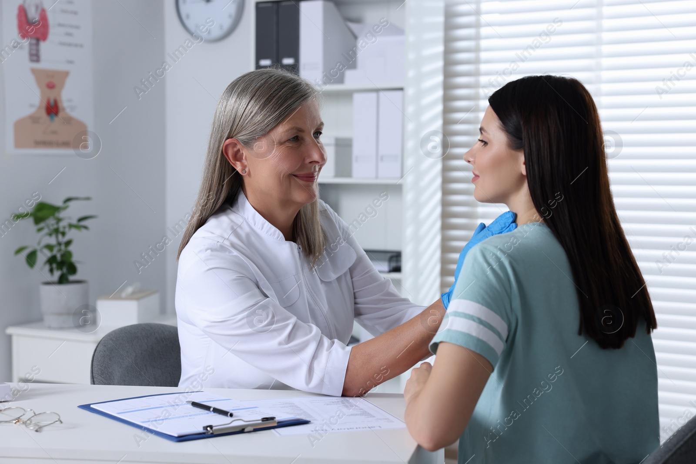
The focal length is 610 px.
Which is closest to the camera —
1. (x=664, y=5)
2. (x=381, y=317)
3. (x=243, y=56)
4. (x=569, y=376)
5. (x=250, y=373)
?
(x=569, y=376)

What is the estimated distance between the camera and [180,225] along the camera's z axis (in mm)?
3322

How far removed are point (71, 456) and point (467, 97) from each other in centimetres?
228

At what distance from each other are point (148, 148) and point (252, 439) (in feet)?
8.46

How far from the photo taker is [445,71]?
2.80 metres

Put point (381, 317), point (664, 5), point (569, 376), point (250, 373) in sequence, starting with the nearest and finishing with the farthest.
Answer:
1. point (569, 376)
2. point (250, 373)
3. point (381, 317)
4. point (664, 5)

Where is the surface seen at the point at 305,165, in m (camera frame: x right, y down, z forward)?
(-0.11, -0.17, 1.54)

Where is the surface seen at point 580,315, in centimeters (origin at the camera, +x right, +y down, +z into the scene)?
(36, 13, 93)

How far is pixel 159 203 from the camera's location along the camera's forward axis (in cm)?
334

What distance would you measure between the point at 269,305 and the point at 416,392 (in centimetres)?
40

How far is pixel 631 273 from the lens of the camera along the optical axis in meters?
0.99

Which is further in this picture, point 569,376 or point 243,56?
point 243,56

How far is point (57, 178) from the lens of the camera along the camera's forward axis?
108 inches

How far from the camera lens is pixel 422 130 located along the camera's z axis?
2582 mm

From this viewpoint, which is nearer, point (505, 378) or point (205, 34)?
point (505, 378)

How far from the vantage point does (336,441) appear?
959mm

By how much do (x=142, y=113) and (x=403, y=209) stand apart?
1539 millimetres

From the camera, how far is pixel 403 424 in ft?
3.45

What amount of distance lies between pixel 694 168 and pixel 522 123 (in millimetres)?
1804

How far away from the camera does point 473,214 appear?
278 centimetres

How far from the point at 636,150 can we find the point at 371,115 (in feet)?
3.61

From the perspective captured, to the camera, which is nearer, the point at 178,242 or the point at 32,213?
the point at 32,213

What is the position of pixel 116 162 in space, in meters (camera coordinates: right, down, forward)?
(-1.15, -0.34, 3.03)
